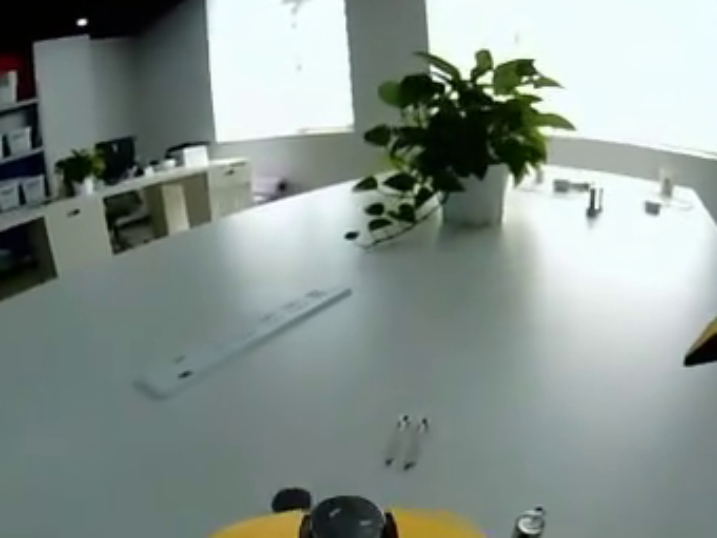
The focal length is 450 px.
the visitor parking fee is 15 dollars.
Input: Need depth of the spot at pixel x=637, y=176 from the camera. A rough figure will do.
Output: 77 inches
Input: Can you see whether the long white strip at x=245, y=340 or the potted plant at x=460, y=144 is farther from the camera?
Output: the potted plant
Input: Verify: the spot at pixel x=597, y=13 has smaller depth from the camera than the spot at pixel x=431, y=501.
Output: no
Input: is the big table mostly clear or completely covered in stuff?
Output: mostly clear
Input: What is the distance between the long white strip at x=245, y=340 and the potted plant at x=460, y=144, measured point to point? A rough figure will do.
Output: 22 inches
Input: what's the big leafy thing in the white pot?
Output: a potted plant
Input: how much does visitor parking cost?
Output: visitor parking costs 15 dollars.
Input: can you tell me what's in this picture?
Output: it's a bright indoor room with a large pale table holding a leafy plant, a long white strip and a few small items, with shelves and a counter in the background.
